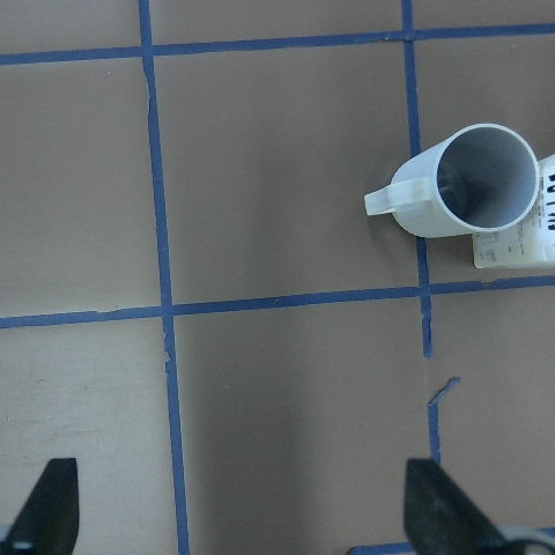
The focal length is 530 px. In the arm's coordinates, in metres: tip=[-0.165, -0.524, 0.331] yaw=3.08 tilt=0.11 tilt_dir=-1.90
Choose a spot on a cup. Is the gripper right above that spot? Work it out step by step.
Cup: pixel (472, 184)
Going straight down, the gripper lands at: (199, 343)
Offset right in the picture ≈ 0.247 m
Offset up in the picture ≈ 0.141 m
Picture right, in the arm's axes = (cos(yaw), sin(yaw)) = (cos(3.08), sin(3.08)) = (-0.998, 0.062)
Picture up, in the arm's axes = (-sin(yaw), cos(yaw)) = (-0.062, -0.998)
Move = offset right × picture right + offset up × picture up = 0.247 × (-0.998, 0.062) + 0.141 × (-0.062, -0.998) = (-0.255, -0.125) m
New position = tip + move = (-0.165, -0.524) + (-0.255, -0.125) = (-0.420, -0.649) m
Length of the move = √((-0.255)² + (-0.125)²) = 0.284 m
Lined up (within 0.02 m)? 0.284 ≥ 0.02, so no
